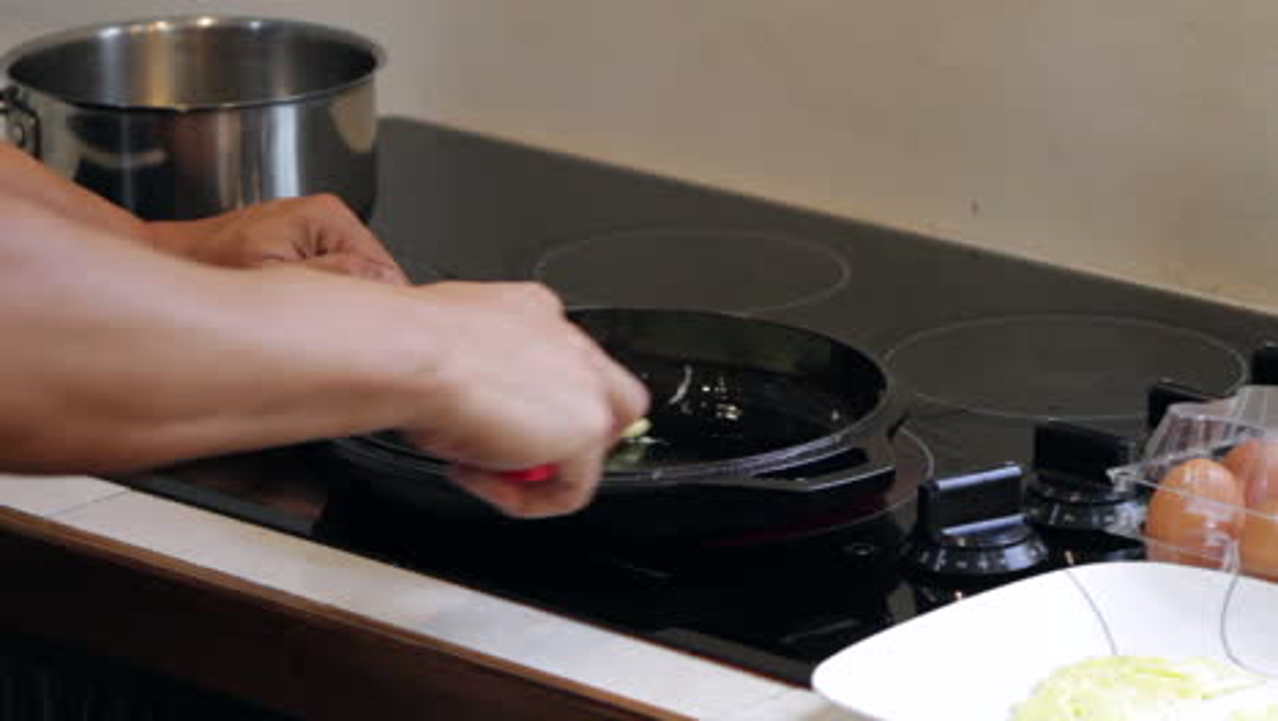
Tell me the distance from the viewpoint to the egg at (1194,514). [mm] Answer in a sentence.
Looking through the camera, the egg at (1194,514) is about 1578 mm away.
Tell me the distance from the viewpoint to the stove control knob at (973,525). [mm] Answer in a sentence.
Looking through the camera, the stove control knob at (973,525) is about 1620 mm away.
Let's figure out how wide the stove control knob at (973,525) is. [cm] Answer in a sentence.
The breadth of the stove control knob at (973,525) is about 4.7 cm.
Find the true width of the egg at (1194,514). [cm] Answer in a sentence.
The egg at (1194,514) is approximately 4.3 cm in width.
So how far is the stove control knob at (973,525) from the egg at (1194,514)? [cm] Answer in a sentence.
The stove control knob at (973,525) and the egg at (1194,514) are 10.5 cm apart.
